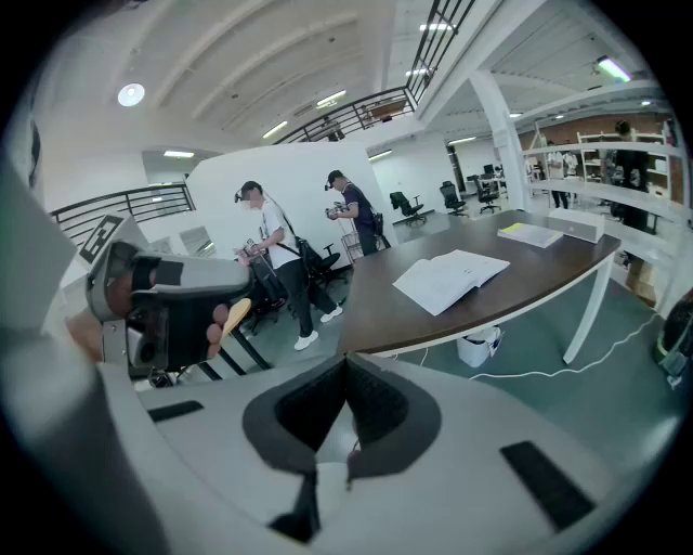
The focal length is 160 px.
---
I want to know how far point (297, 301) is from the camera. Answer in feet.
In this image, the depth of point (297, 301) is roughly 5.9 ft.
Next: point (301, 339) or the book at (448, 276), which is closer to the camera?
Looking at point (301, 339) and the book at (448, 276), the camera sits closer to the book at (448, 276).
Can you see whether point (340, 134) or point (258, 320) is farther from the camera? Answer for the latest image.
Seen from the camera, of point (340, 134) and point (258, 320) the further one is point (340, 134).
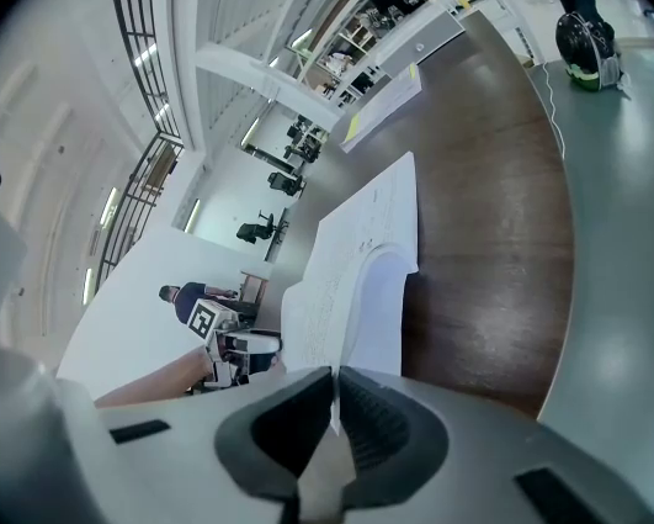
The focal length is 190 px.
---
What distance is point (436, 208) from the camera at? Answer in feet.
The depth of point (436, 208) is 0.6 ft.
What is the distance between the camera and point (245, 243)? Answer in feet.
The camera sees point (245, 243) at a depth of 14.7 ft.
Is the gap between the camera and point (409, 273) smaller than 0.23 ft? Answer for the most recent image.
no
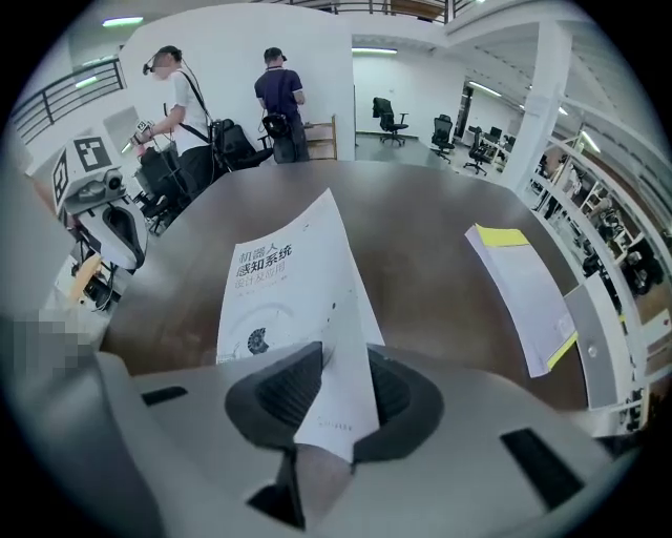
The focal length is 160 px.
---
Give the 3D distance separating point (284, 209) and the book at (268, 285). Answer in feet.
Going straight from point (284, 209) to the book at (268, 285) covers 0.6 ft.
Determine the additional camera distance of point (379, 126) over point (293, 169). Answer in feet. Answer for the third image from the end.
Along the depth axis, point (379, 126) lies beyond point (293, 169) by 2.3 ft.
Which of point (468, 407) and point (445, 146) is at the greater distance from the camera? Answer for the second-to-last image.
Between point (468, 407) and point (445, 146), the more distant from the lens is point (445, 146).
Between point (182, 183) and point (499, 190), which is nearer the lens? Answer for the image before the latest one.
In the depth comparison of point (499, 190) and point (182, 183), the closer one is point (499, 190).
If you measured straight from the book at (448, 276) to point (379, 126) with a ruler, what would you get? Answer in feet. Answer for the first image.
The straight-line distance between the book at (448, 276) and point (379, 126) is 14.5 ft.
